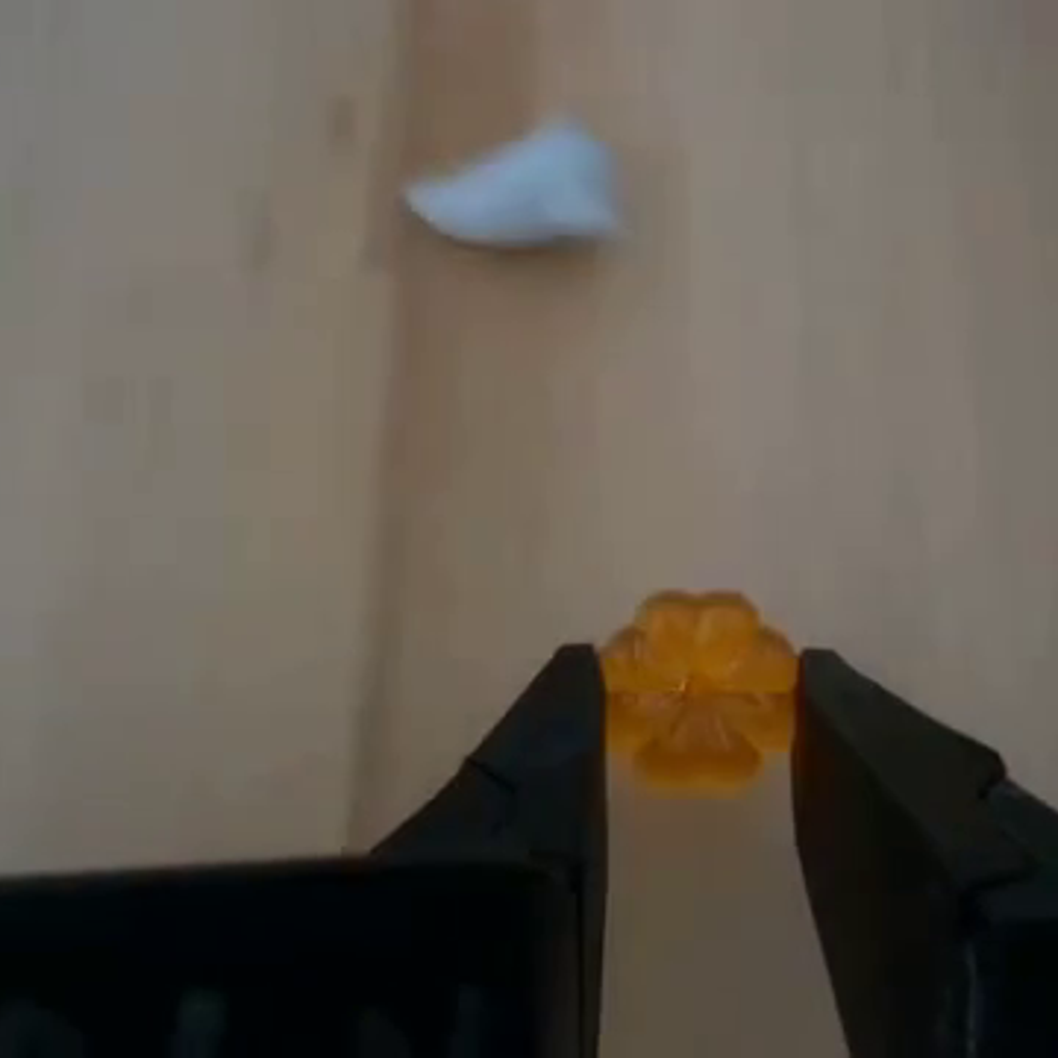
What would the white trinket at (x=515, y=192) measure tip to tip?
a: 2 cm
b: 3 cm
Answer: b
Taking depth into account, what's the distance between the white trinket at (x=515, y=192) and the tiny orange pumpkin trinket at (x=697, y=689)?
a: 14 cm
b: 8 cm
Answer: b
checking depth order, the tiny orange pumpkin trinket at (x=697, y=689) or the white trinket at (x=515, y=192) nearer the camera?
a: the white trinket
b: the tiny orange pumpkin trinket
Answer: b
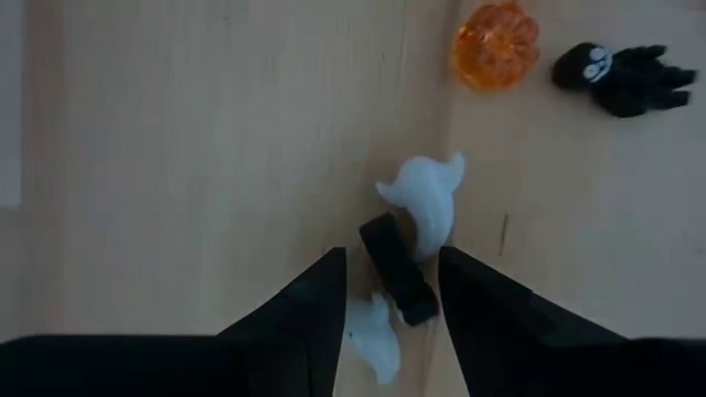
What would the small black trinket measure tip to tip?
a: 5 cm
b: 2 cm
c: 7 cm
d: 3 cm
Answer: d
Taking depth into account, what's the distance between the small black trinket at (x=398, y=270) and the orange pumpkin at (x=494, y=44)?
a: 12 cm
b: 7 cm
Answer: b
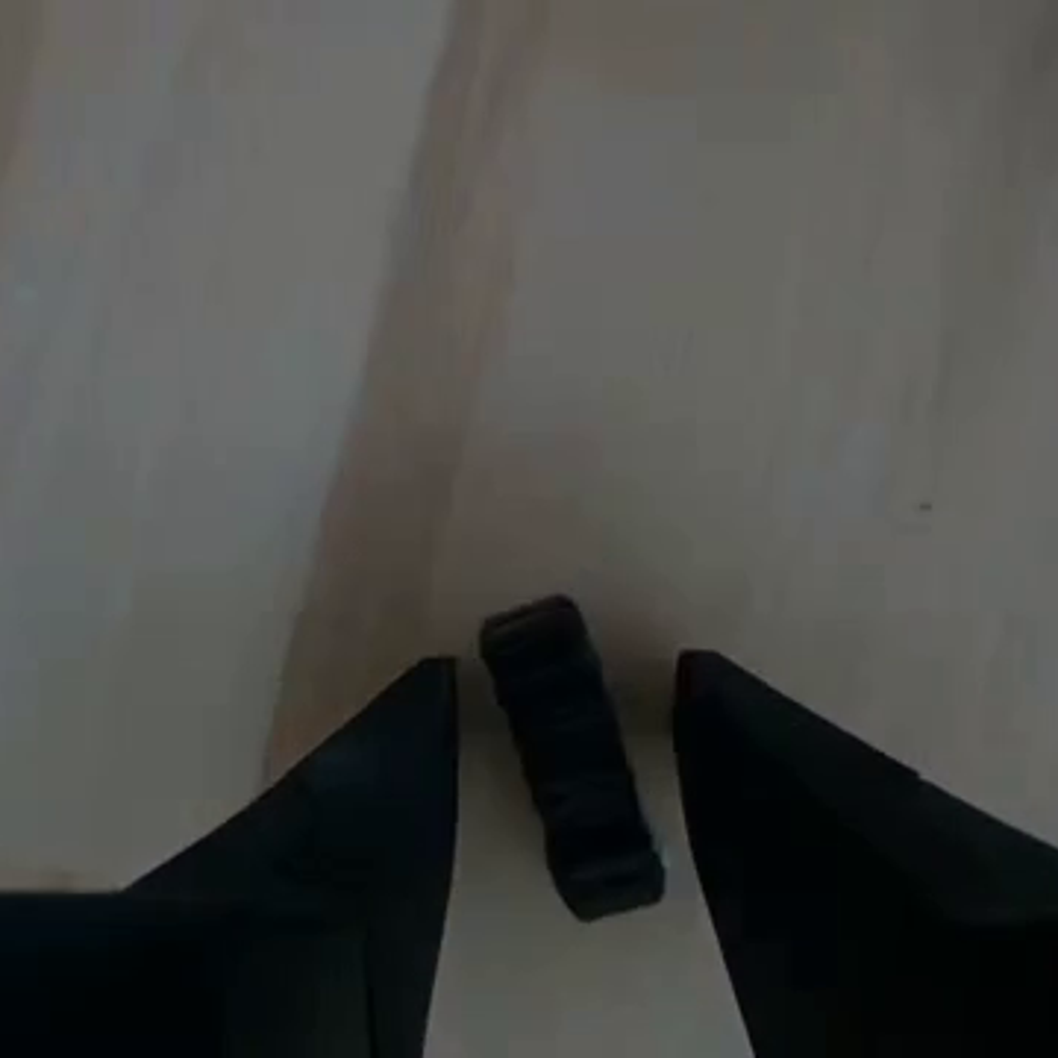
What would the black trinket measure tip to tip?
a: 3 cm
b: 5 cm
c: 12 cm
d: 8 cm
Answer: a
